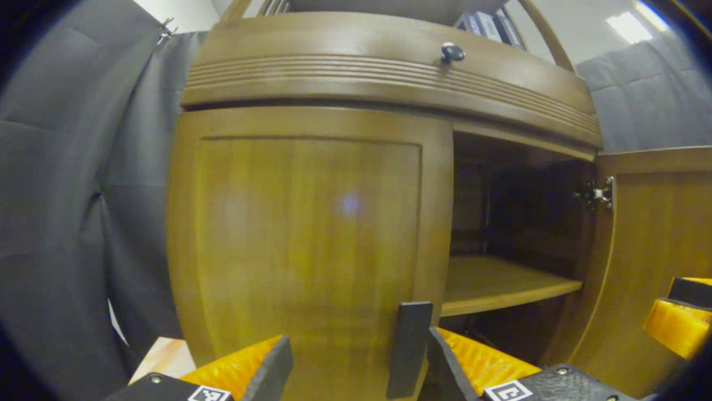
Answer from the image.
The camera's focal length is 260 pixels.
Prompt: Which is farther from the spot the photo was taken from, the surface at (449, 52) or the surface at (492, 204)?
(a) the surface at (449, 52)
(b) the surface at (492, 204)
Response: b

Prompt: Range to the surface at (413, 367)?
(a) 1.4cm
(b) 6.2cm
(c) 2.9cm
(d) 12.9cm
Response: b

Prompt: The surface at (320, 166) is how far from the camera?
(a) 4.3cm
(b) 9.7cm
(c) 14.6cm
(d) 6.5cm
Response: d

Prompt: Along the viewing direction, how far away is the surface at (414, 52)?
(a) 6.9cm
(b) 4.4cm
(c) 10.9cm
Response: a

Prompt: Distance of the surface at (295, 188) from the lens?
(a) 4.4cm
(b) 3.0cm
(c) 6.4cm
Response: c

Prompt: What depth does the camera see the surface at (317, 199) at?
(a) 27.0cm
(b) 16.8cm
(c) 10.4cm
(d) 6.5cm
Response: d

